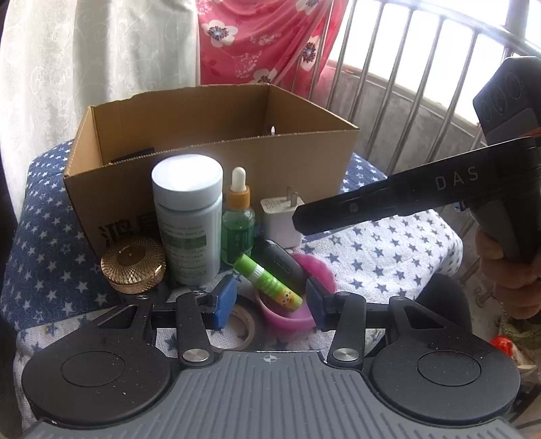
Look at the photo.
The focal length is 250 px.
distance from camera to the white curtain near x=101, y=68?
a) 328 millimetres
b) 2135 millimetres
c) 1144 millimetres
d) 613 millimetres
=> d
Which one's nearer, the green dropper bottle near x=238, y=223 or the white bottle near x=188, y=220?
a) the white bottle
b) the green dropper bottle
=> a
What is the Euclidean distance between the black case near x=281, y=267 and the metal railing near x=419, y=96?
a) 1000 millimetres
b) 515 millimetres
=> a
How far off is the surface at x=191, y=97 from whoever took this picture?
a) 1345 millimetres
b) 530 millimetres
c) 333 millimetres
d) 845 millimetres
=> c
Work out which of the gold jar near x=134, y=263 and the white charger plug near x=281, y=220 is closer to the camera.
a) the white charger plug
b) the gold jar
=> b
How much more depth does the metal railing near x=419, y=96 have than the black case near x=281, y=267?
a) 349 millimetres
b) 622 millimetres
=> b
